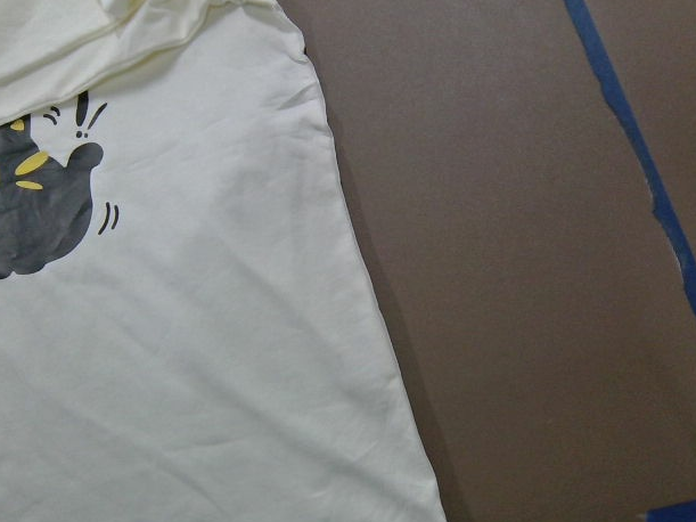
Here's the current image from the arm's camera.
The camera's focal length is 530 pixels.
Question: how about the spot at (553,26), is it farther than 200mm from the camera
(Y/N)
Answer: Y

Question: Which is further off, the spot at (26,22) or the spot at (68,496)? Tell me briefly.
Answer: My answer is the spot at (26,22).

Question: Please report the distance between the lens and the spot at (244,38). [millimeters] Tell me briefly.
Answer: Maybe 338mm.

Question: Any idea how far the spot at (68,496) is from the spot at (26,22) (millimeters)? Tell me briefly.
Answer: Just about 328mm.

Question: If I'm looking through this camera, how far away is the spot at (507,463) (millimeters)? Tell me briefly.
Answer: Around 267mm.

